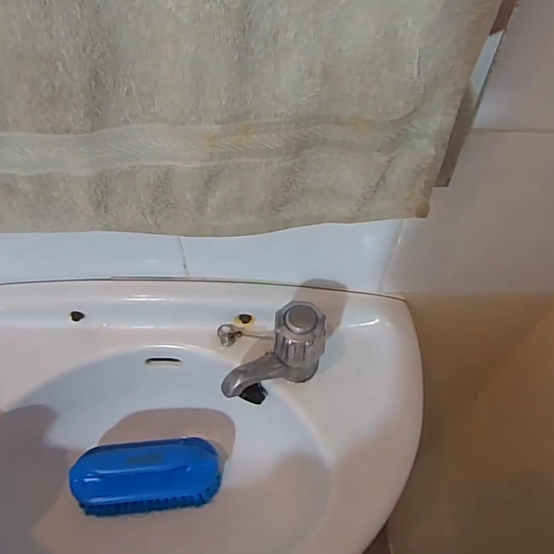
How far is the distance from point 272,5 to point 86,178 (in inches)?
6.40

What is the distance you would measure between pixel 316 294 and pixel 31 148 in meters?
0.291

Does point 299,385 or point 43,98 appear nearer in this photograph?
point 43,98

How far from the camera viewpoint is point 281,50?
0.770ft

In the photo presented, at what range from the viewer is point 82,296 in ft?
1.525

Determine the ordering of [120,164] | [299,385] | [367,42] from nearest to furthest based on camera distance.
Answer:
[367,42], [120,164], [299,385]

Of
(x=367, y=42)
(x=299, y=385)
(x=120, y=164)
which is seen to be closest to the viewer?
(x=367, y=42)

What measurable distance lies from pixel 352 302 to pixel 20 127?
32.6cm

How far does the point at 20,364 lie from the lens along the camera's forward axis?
0.447 metres

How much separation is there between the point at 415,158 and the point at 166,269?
26.8 cm

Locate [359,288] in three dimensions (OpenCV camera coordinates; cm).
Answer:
(8.6, 1.2, 47.0)

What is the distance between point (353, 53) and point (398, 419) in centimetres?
30.8

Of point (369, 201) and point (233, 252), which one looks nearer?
point (369, 201)

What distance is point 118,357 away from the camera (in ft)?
1.556

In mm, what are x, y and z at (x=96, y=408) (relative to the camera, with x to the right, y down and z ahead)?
(-201, 146, 503)

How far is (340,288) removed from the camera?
0.469 meters

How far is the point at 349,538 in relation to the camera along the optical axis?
363 mm

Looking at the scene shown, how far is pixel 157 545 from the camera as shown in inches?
18.39

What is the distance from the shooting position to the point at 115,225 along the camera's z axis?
1.101 feet

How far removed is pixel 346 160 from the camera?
29.3 cm

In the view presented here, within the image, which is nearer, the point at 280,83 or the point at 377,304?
the point at 280,83

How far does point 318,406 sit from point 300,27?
324 mm

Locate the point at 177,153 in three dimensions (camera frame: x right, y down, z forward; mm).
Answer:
(-63, -77, 285)
